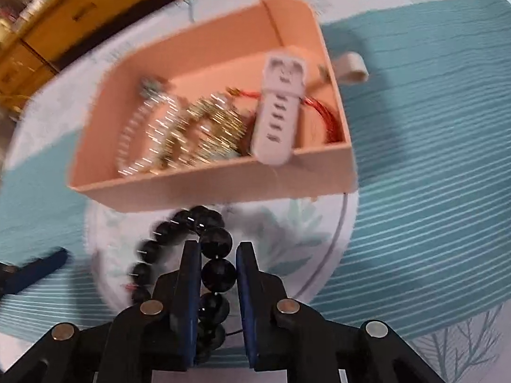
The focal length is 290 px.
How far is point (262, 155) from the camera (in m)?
0.11
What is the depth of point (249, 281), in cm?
9.3
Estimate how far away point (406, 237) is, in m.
0.12
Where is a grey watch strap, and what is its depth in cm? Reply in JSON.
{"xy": [276, 112], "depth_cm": 10.8}
